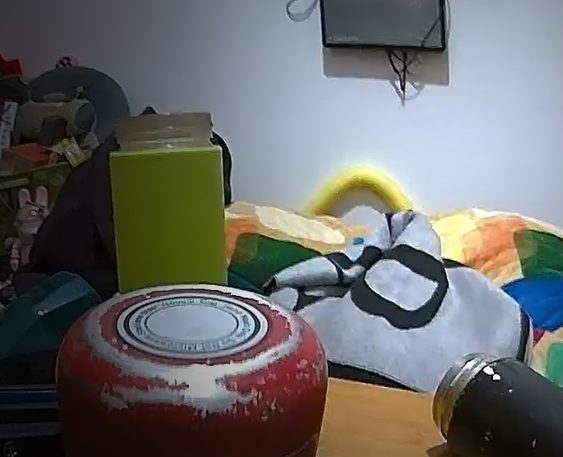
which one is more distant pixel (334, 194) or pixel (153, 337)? Of pixel (334, 194) and pixel (153, 337), the one sitting further away is pixel (334, 194).
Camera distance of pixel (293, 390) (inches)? The range from the camera to pixel (293, 390) is 3.7 in.
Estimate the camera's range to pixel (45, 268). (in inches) The camera is separated from pixel (45, 268) by 40.5 in.
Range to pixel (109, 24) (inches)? The camera is separated from pixel (109, 24) by 75.0 in.
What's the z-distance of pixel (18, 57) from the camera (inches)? The camera sees pixel (18, 57) at a depth of 80.3 in.
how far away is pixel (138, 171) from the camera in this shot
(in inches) The depth at pixel (138, 171) is 10.3 in.
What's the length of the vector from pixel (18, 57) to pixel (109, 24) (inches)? From pixel (18, 57) to pixel (109, 24) it is 19.3 in.
